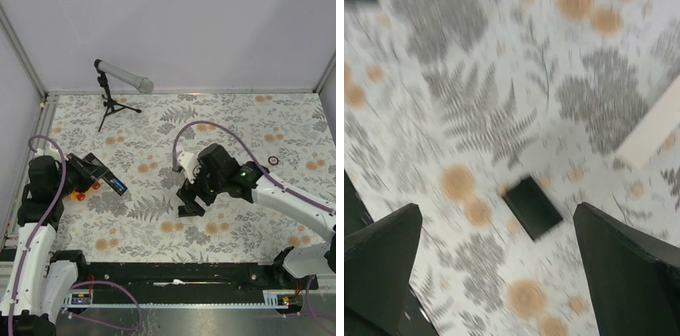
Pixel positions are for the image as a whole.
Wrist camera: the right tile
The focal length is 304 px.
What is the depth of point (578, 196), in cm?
31.9
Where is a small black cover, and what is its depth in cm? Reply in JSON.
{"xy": [533, 207], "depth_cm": 32.2}
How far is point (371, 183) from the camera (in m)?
0.369
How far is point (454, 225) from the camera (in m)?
0.345
